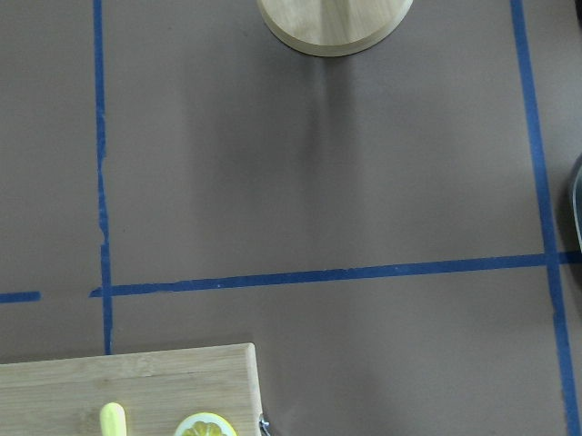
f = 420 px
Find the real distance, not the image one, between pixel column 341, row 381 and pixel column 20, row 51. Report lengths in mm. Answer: 468 millimeters
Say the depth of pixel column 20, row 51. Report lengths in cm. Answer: 44.5 centimeters
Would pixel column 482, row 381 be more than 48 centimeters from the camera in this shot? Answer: no
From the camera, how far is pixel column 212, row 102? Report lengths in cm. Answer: 40.7 centimeters
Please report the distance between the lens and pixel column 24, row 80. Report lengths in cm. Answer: 44.1 centimeters
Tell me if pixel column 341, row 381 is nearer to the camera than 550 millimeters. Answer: yes
